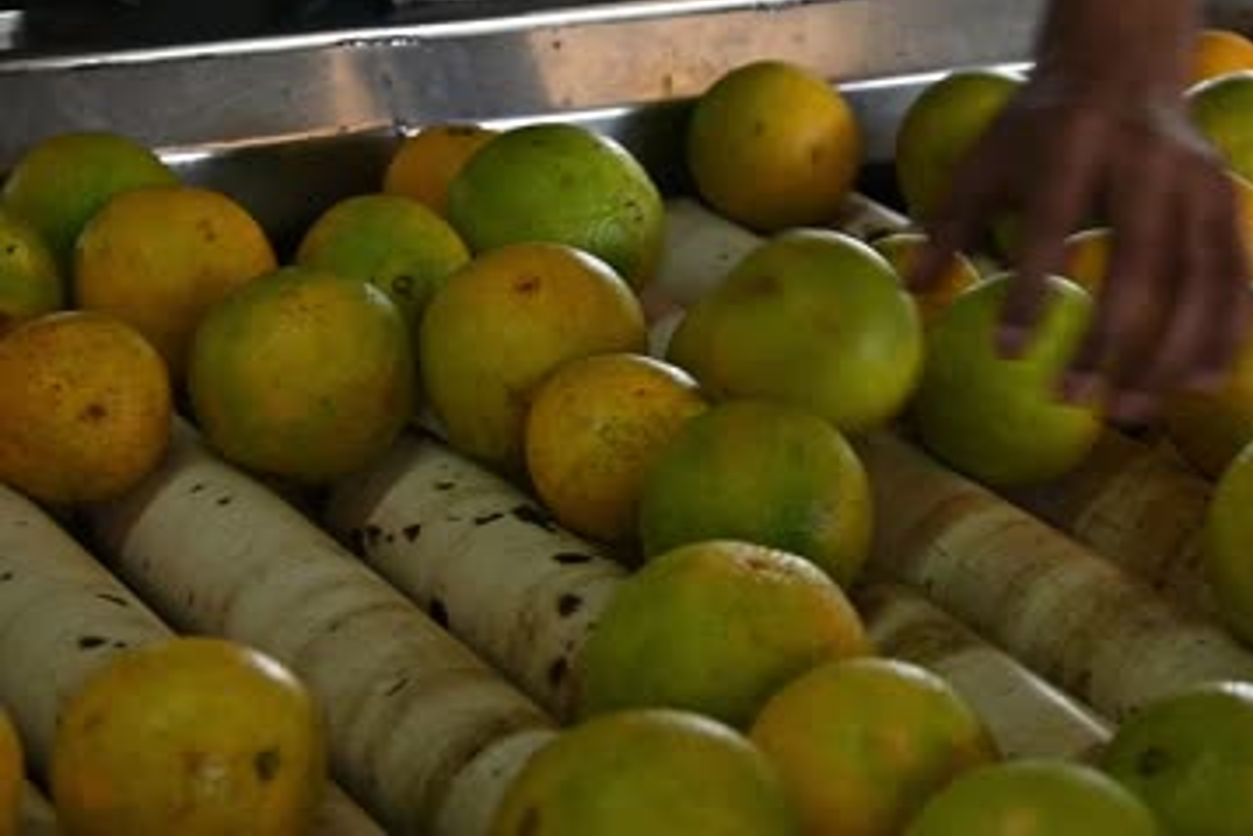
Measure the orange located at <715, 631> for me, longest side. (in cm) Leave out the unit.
8
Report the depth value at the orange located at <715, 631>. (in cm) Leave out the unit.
121
